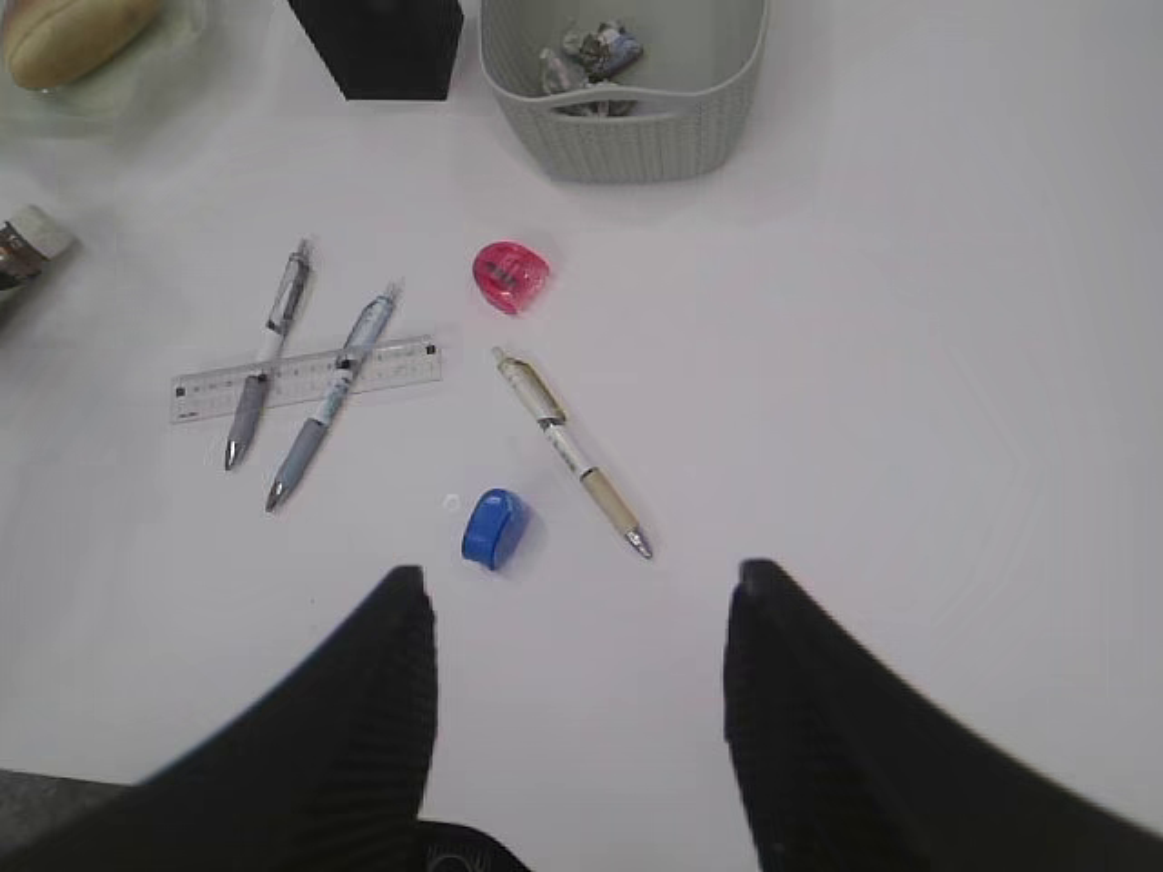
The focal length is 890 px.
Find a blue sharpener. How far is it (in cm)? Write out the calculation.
Position in the image: (498, 518)
Opposite edges: (481, 561), (510, 493)
Span in the image = √((510 − 481)² + (561 − 493)²) = 74 px
True span ≈ 3.7 cm
Depth = focal length × true span ÷ span in the image = 890 × 3.7 ÷ 74 = 44.5 cm
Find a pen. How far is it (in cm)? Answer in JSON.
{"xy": [518, 373], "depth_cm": 49.7}
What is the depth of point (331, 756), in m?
0.07
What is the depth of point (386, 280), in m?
0.54
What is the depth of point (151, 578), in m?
0.50
